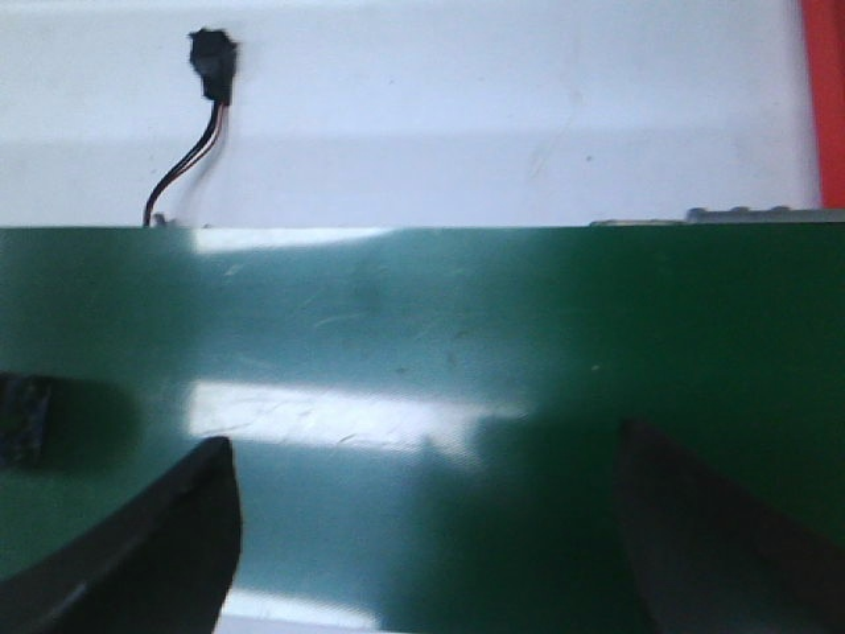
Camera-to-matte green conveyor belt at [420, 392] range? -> 23.7 centimeters
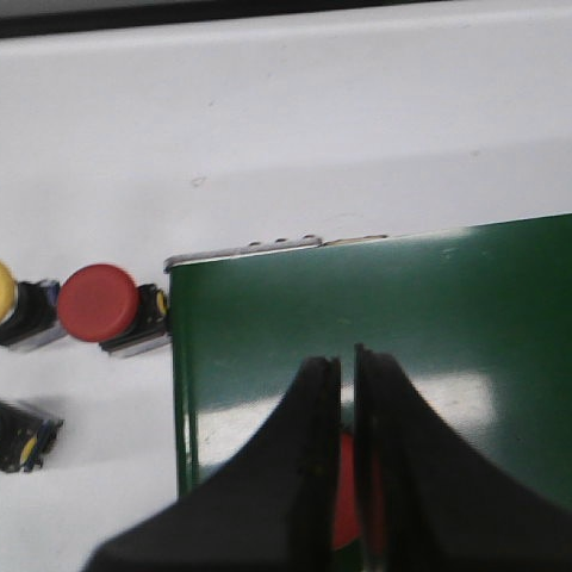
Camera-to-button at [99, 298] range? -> 28.0 centimeters
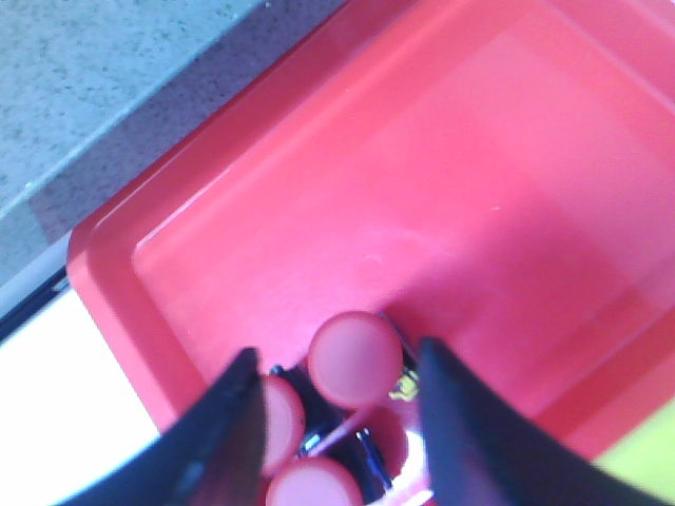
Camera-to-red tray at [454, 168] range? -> 28.7 centimeters
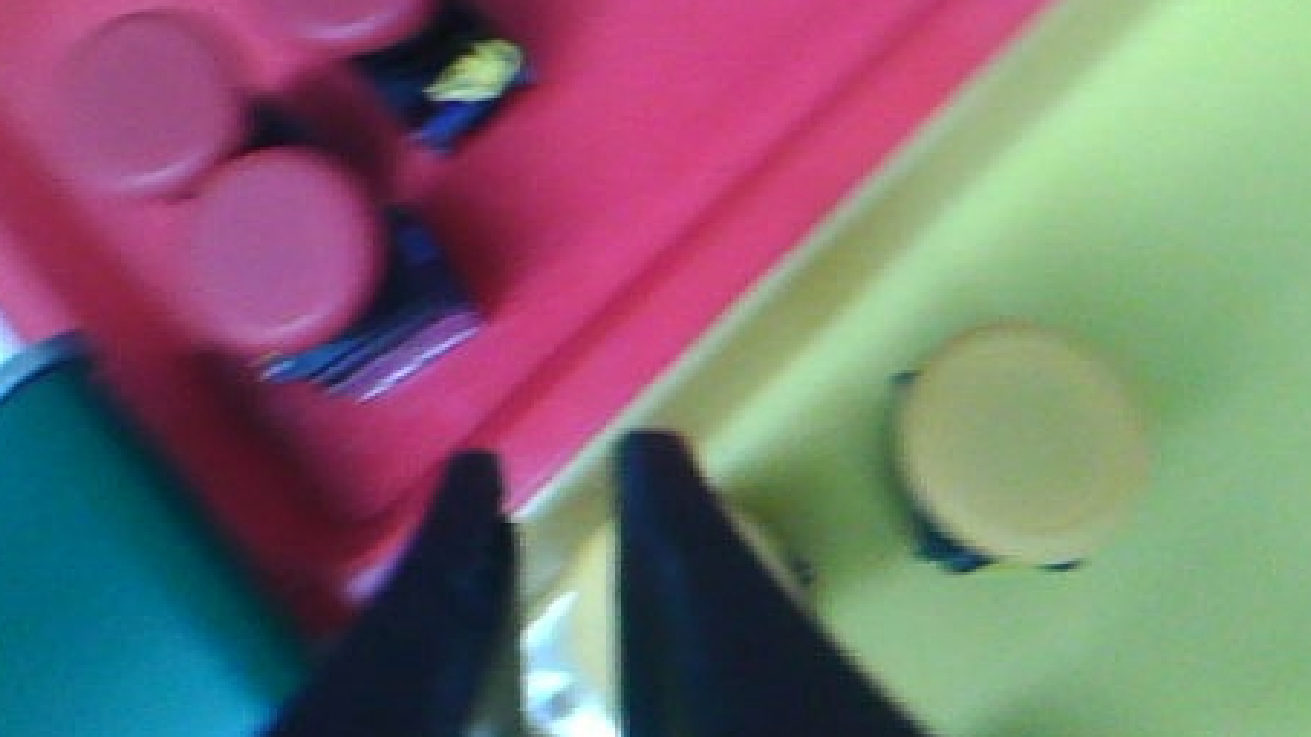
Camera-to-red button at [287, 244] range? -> 25.3 centimeters
